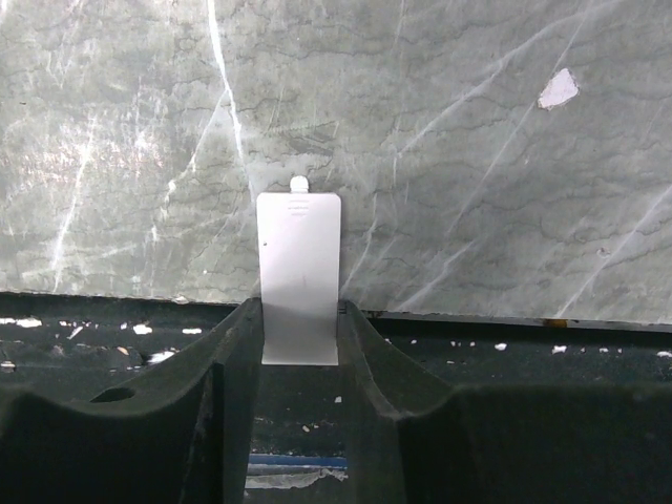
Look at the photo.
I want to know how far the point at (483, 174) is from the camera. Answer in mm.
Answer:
around 131 mm
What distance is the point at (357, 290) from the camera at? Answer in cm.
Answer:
around 14.7 cm
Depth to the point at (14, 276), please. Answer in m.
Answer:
around 0.139 m
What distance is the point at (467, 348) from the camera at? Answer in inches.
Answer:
around 6.3 in
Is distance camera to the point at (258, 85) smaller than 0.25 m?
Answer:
yep
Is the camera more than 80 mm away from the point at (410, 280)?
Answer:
yep
